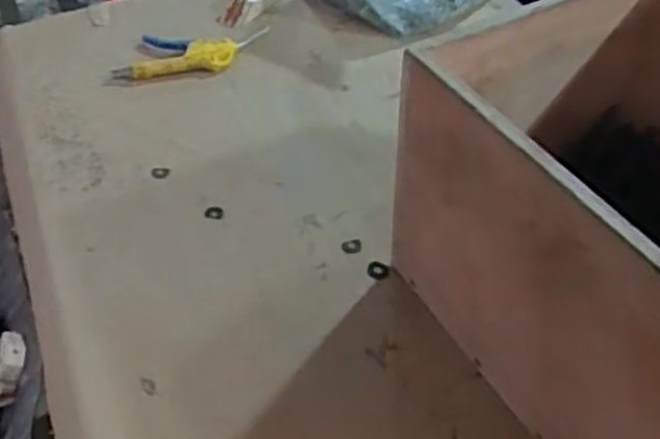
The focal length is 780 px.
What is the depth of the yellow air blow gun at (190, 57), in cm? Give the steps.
Edges: (111, 77), (268, 27)
Physical size ≈ 20.0 cm
Size in pixels = √((268 − 111)² + (77 − 27)²) = 165 px
Depth = focal length × physical size / size in pixels = 780 × 20.0 / 165 = 94.5 cm
